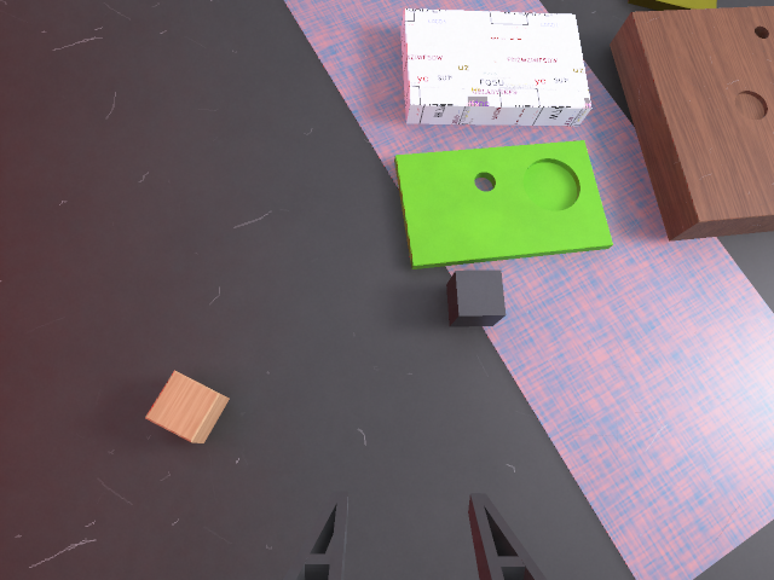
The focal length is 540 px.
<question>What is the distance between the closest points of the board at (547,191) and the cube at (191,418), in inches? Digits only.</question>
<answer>6</answer>
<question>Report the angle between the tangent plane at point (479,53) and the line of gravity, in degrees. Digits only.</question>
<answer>90</answer>
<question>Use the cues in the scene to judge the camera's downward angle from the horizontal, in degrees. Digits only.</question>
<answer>72</answer>
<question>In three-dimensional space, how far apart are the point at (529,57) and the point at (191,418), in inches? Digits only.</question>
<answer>14</answer>
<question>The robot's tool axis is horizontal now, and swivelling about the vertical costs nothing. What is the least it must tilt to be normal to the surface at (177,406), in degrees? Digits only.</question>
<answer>90</answer>
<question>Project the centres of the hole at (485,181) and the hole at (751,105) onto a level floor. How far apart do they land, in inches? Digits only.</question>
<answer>8</answer>
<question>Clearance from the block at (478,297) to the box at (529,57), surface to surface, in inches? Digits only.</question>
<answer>5</answer>
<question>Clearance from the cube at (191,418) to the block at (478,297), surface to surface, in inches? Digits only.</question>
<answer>6</answer>
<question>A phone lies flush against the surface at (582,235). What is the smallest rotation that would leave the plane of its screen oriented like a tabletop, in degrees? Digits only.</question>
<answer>0</answer>
